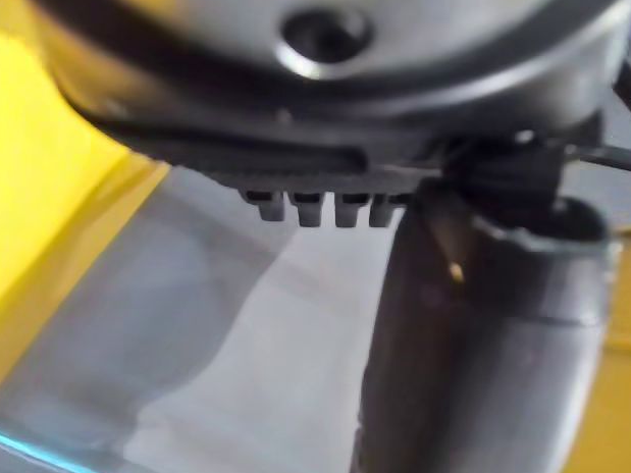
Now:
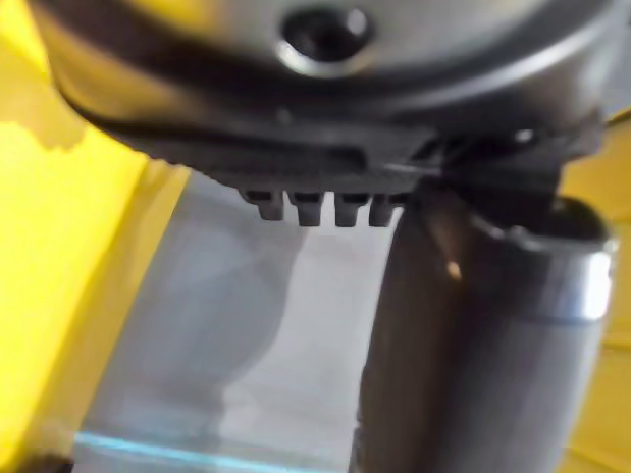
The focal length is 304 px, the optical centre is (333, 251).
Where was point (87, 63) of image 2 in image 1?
moved
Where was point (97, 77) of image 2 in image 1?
moved
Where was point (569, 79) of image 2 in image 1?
on the gripper
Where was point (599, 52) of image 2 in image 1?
on the gripper
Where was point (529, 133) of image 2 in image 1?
on the gripper
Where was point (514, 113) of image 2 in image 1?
on the gripper
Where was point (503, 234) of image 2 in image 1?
on the gripper
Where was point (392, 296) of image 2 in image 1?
on the gripper
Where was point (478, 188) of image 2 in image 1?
on the gripper
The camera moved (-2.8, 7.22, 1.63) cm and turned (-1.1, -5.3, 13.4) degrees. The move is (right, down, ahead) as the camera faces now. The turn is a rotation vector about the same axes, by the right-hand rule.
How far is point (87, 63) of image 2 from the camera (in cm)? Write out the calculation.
Match in image 1: it moved, so can't triangulate
Depth by eye: about 4.2 cm
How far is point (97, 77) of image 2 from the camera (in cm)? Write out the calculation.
Match in image 1: it moved, so can't triangulate
Depth by eye: about 4.3 cm
